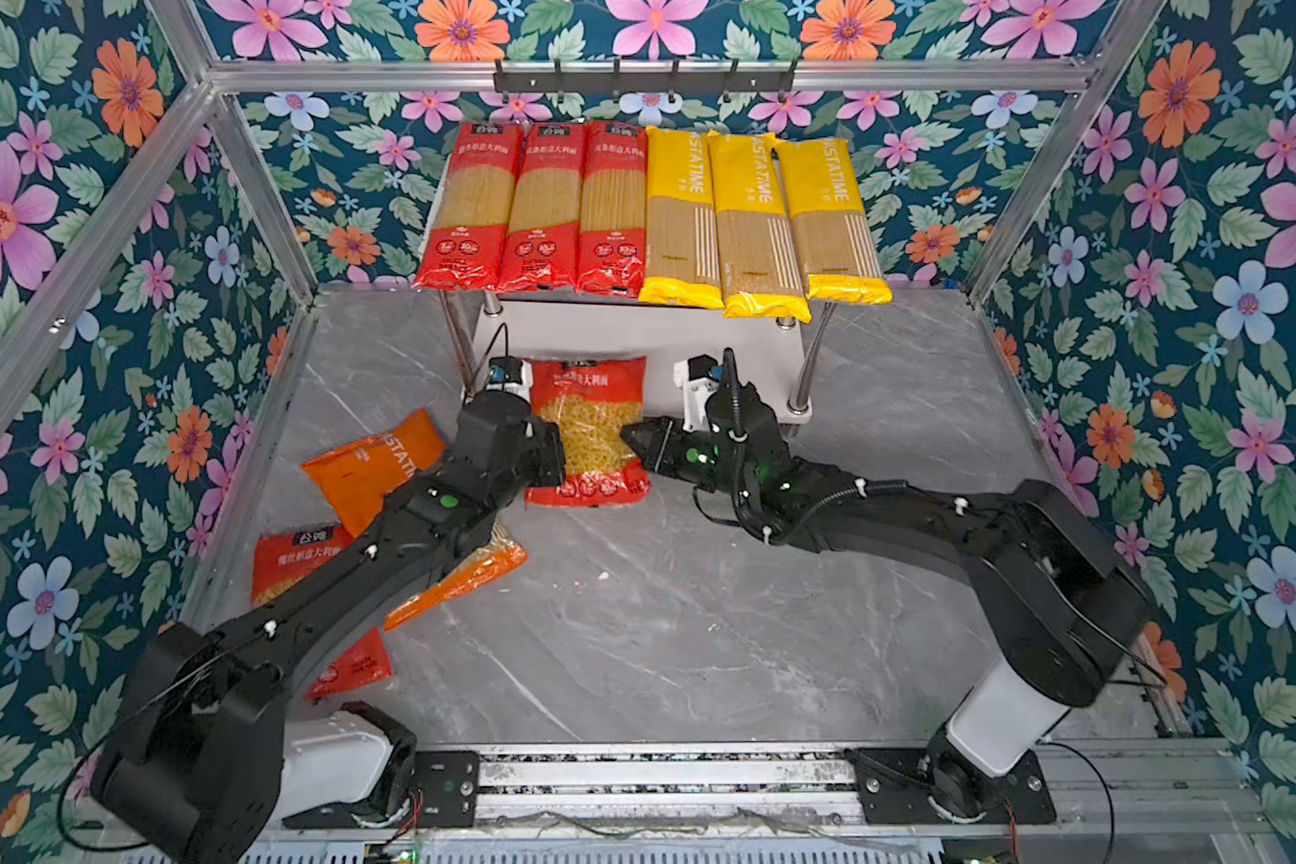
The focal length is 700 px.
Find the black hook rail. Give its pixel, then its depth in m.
(559, 83), 0.935 m
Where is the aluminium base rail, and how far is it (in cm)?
(581, 784), 77.2 cm
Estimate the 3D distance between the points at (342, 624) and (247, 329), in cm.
75.4
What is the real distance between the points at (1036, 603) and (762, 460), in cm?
27.3
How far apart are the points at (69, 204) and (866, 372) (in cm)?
106.8
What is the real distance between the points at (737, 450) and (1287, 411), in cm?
56.5
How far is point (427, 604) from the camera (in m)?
0.868
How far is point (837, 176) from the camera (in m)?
0.823
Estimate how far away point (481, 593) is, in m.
0.893
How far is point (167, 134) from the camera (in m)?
0.862
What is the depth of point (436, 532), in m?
0.586
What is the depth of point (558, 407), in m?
0.866
